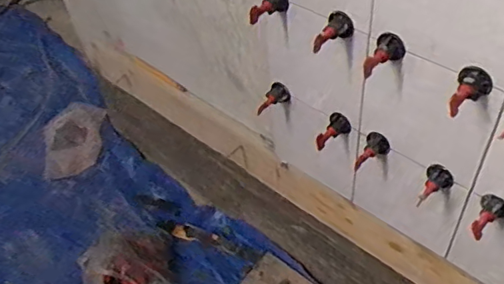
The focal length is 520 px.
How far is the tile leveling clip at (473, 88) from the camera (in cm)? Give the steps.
Opposite edges: (448, 105), (491, 77)
Physical size ~ 4.7 cm
Size in pixels = sqrt((491 - 448)**2 + (105 - 77)**2) = 51 px
Depth = focal length * physical size / size in pixels = 520 * 4.7 / 51 = 47.9 cm
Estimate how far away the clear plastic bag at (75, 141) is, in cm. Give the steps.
Opposite edges: (73, 102), (73, 175)
Physical size ~ 18.9 cm
Size in pixels = 175 - 102 = 73 px
Depth = focal length * physical size / size in pixels = 520 * 18.9 / 73 = 134.6 cm
